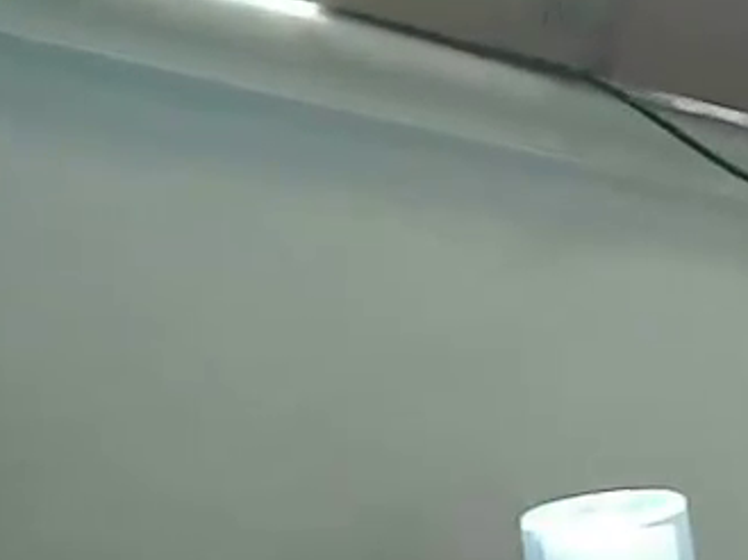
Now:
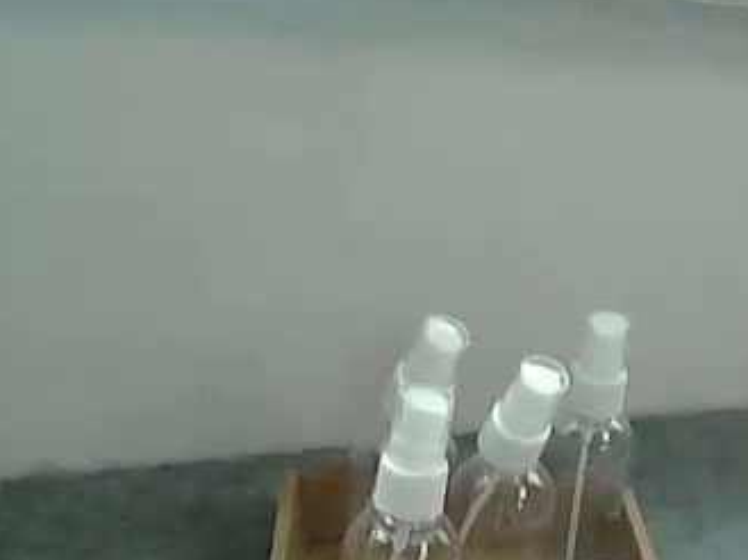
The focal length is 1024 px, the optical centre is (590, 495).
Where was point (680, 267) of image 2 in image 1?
out of view
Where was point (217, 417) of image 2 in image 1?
[379, 557]
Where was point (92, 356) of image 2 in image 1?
[279, 485]
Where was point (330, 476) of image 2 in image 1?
out of view
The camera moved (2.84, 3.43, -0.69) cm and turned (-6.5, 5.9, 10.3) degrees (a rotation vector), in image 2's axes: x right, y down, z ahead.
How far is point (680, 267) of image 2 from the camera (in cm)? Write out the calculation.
Same point in image 1: out of view, so can't triangulate
Depth by eye ≈ 55.1 cm
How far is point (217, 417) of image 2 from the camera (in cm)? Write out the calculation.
Same point in image 1: (379, 557)
Lens distortion: small
Corrected for the turn = (379, 557) rotated by (6.5, -5.9, -10.3) degrees = (272, 489)
Parallax in y = 489 - 417 = 72 px
Pixels from centre = 489 - 495 = -6 px
Depth = (focal length × move down - pixels from centre × move ahead) / parallax = (1024 × 3.43 - (-6) × (-0.69)) / 72 = (3512.32 - 4.14) / 72 = 3508.18 / 72 = 48.7 cm
